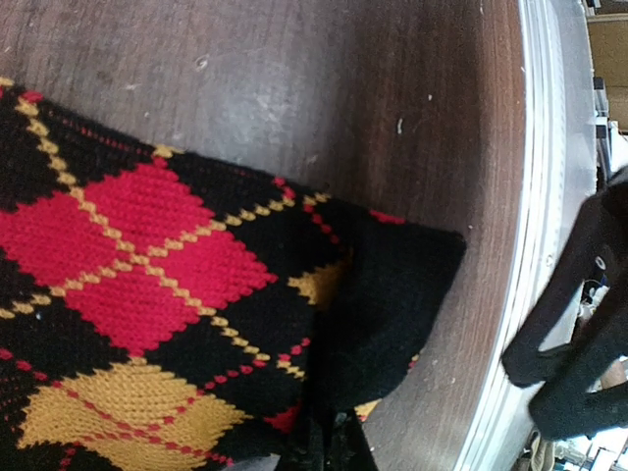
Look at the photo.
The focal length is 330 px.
farther one between point [408, 73] and point [278, 36]: point [408, 73]
point [444, 400] observed depth: 16.0 cm
dist point [358, 196] to point [278, 36]: 5.0 cm
spatial distance point [332, 446] to point [297, 60]: 9.9 cm
depth to point [332, 446]: 7.3 cm
point [408, 73]–point [319, 346] distance: 9.4 cm
depth reading for point [358, 196]: 9.5 cm
point [319, 346] depth value: 8.3 cm
